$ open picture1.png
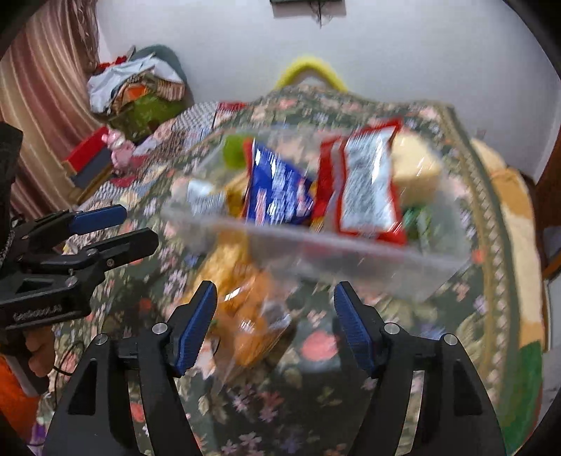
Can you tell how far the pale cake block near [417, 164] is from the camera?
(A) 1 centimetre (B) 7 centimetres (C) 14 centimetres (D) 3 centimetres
C
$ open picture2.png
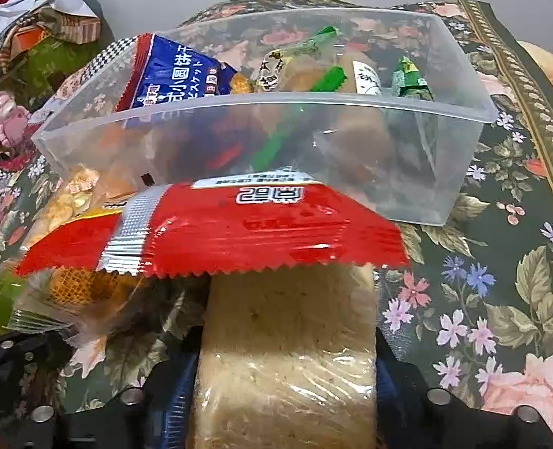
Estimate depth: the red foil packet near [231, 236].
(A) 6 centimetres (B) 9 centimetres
A
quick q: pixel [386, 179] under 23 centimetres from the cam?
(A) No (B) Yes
B
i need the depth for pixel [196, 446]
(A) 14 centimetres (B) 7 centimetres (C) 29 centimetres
B
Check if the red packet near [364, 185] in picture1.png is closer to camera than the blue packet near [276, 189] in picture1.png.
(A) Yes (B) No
A
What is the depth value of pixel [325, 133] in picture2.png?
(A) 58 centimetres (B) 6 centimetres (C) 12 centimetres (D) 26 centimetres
C
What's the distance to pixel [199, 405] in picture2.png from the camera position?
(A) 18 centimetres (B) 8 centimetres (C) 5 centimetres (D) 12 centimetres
B
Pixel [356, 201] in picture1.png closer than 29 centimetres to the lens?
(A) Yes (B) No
A
